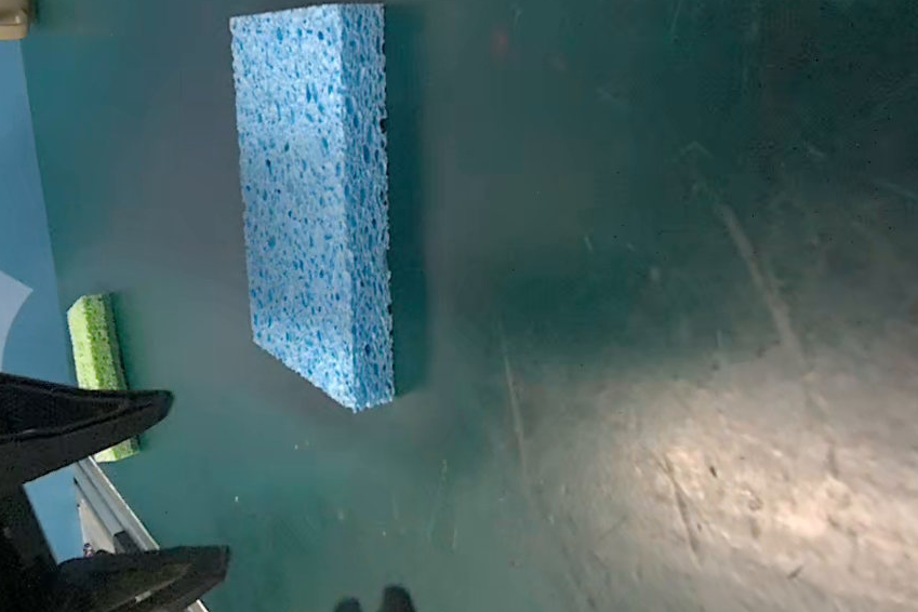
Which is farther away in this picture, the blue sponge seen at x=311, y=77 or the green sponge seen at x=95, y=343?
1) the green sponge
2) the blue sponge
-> 1)
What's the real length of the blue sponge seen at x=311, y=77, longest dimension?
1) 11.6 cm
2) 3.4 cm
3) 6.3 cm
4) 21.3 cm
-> 1)
